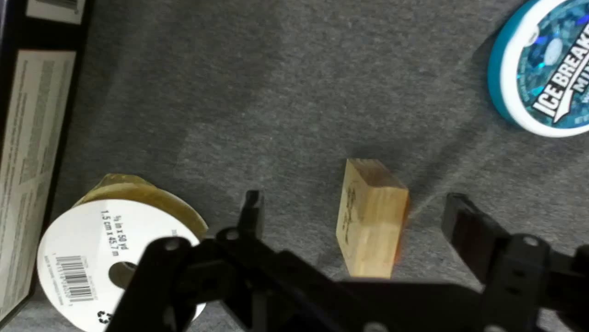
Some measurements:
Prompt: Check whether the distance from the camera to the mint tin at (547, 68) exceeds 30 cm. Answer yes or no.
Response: no

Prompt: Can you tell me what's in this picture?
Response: A black gripper reaches toward a small block on dark grey fabric, with a white-labelled ribbon spool, a round blue container of Ice Breakers mints and part of a black box around it.

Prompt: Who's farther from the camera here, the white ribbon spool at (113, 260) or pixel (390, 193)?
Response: the white ribbon spool at (113, 260)

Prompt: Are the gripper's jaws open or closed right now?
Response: Open

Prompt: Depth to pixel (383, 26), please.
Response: 17.8 cm

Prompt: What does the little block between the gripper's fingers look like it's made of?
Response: It looks like it's made of wood.

